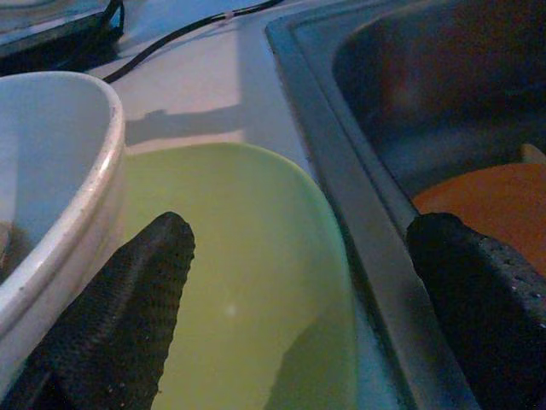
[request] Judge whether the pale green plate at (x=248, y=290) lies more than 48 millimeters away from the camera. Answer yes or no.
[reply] Yes.
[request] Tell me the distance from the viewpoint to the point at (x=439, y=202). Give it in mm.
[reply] 341
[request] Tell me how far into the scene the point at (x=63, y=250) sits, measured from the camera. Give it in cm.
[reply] 6.5
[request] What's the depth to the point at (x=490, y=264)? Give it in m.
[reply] 0.066
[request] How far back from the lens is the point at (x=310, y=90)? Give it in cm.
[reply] 22.5
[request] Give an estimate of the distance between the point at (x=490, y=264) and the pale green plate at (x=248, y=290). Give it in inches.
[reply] 2.9
